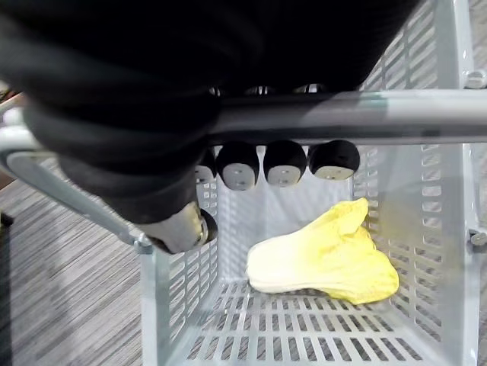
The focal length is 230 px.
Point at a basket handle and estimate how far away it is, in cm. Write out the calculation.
Location: (364, 119)
Edges: (346, 93), (347, 139)
Apparent size = sqrt((347 - 346)^2 + (139 - 93)^2) = 46 px
True size ≈ 1.5 cm
Distance from the camera = focal length * true size / apparent size = 230 * 1.5 / 46 = 7.5 cm
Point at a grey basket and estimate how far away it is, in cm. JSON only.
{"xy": [449, 229], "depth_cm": 18.4}
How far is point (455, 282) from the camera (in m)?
0.180
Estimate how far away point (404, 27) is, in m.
0.200
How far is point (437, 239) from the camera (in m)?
0.197
